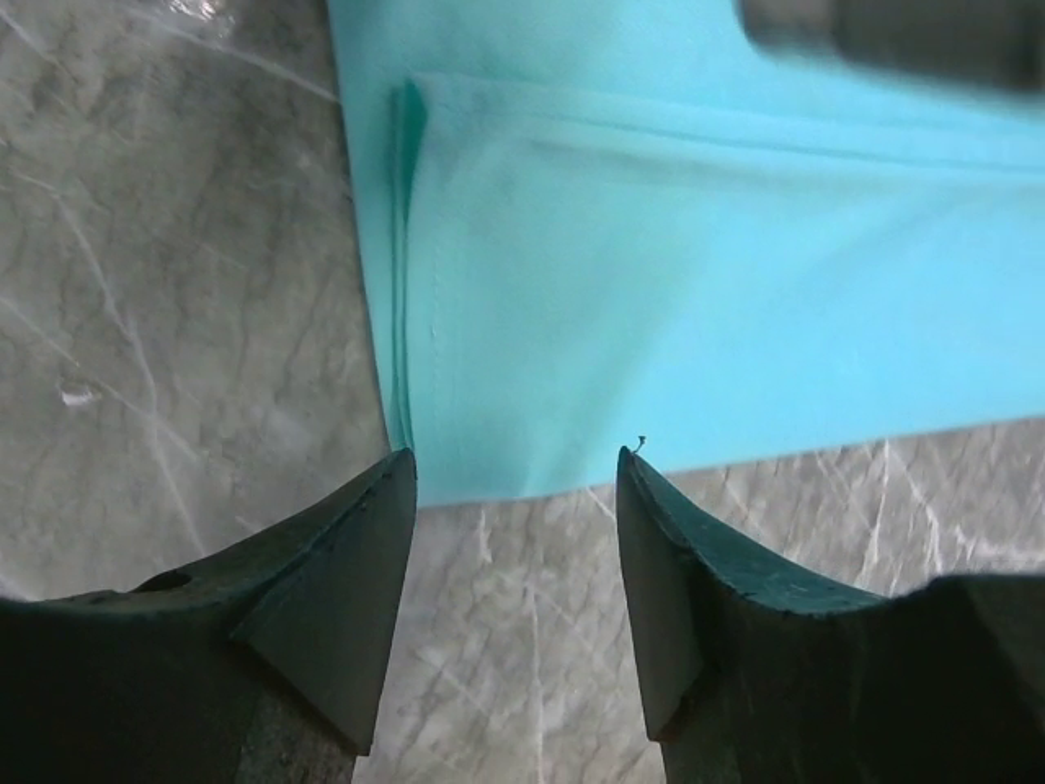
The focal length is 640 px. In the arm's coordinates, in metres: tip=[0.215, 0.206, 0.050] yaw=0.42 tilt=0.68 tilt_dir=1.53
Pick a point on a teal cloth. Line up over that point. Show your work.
Teal cloth: at (640, 227)
Spot straight below the gripper: (468, 414)
Offset right in the image ≈ 0.053 m
Offset up in the image ≈ 0.053 m
Image right, in the arm's axes = (cos(yaw), sin(yaw)) = (cos(0.42), sin(0.42)) = (0.913, 0.408)
Image up, in the arm's axes = (-sin(yaw), cos(yaw)) = (-0.408, 0.913)
Move = offset right · image right + offset up · image up = 0.053 · (0.913, 0.408) + 0.053 · (-0.408, 0.913) = (0.027, 0.070) m
New position = tip + move = (0.215, 0.206) + (0.027, 0.070) = (0.242, 0.276) m
Distance to move = √(0.027² + 0.070²) = 0.075 m
Lined up already (within 0.02 m)? 0.075 ≥ 0.02, so no
